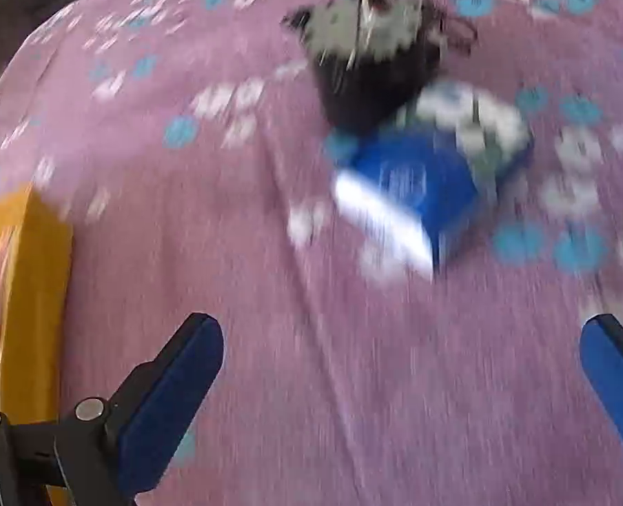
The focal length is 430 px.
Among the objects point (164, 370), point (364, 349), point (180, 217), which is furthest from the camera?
point (180, 217)

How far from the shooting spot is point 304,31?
7.06 inches

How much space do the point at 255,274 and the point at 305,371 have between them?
0.165 feet

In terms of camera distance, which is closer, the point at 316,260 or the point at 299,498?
the point at 299,498

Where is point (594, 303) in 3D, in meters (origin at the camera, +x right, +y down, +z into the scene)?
(0.105, 0.023, 0.134)

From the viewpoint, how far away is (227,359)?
17.1 centimetres

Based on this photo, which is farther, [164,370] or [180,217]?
[180,217]

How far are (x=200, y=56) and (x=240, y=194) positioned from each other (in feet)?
0.490

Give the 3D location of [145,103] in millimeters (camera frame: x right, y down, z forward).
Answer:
(-125, -102, 280)

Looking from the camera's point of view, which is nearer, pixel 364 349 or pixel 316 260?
pixel 364 349

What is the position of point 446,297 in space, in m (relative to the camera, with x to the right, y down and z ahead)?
(0.051, 0.018, 0.156)

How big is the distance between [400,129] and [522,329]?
0.309 feet

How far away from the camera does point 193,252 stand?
203 mm

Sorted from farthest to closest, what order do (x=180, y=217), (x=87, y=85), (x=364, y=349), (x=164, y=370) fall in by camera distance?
1. (x=87, y=85)
2. (x=180, y=217)
3. (x=364, y=349)
4. (x=164, y=370)

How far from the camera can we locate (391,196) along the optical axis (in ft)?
0.511

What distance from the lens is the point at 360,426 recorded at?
5.65 inches

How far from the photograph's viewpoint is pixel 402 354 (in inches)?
5.94

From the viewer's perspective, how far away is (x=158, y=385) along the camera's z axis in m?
0.086

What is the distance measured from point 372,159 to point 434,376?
0.087 metres

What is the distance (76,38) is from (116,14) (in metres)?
0.066

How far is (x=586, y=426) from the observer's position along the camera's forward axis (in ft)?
0.378

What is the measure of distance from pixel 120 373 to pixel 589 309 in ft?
0.672

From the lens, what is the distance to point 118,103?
0.958ft
